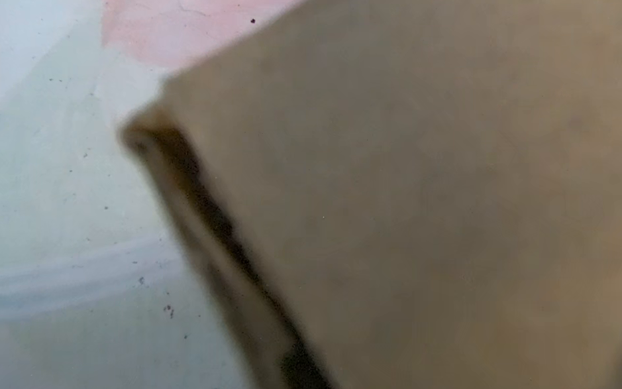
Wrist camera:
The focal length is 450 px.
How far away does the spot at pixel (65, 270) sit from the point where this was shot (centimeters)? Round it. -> about 20 centimeters
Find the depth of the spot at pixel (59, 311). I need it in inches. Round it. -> about 8 inches
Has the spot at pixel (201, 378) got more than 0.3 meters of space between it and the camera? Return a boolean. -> false
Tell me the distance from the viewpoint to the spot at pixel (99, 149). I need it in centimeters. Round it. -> about 21 centimeters
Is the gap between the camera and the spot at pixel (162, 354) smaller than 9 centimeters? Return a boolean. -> false
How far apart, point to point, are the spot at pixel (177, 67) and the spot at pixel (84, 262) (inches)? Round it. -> about 3 inches
